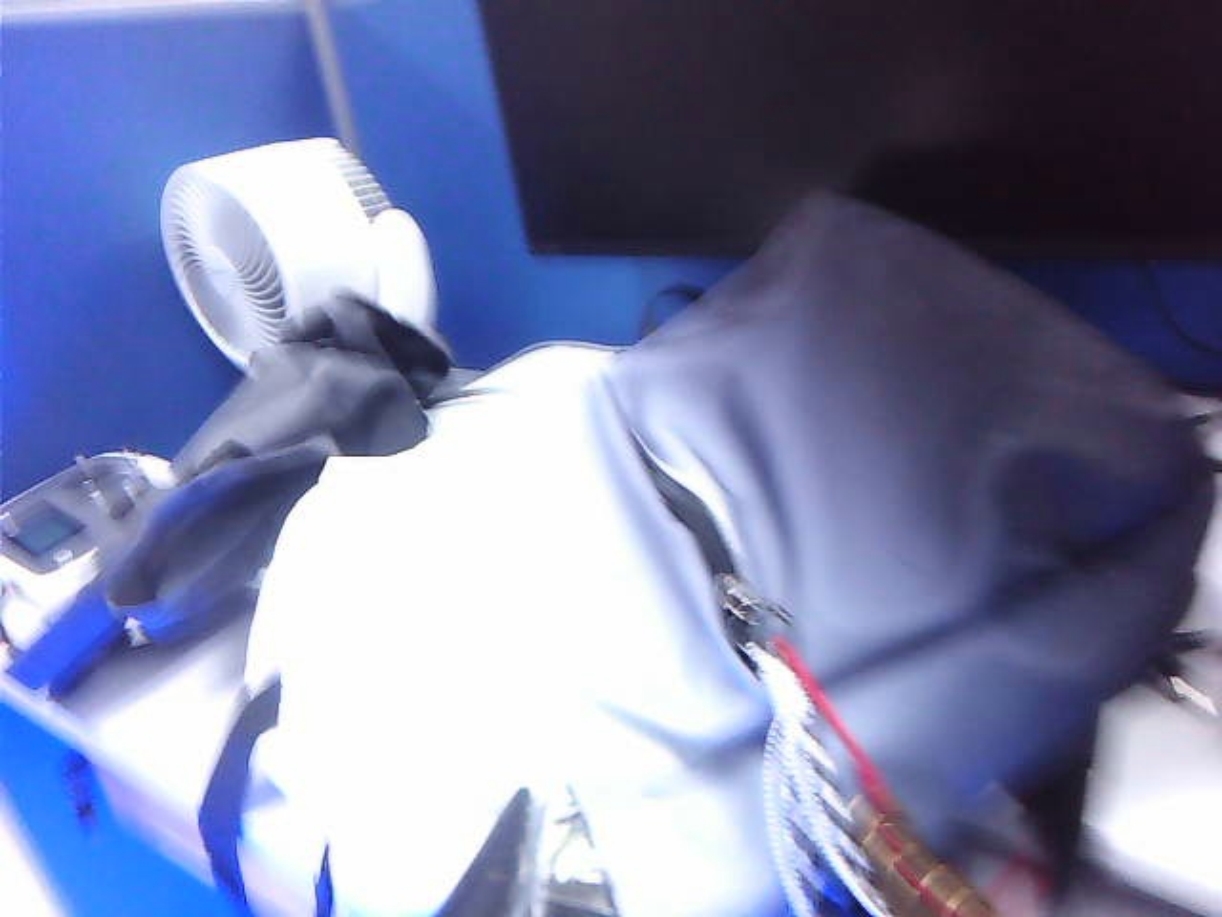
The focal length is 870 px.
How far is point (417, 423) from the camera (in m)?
0.648
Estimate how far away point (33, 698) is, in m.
0.565
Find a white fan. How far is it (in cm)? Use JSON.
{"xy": [277, 228], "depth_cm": 76.3}
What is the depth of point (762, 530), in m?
0.369
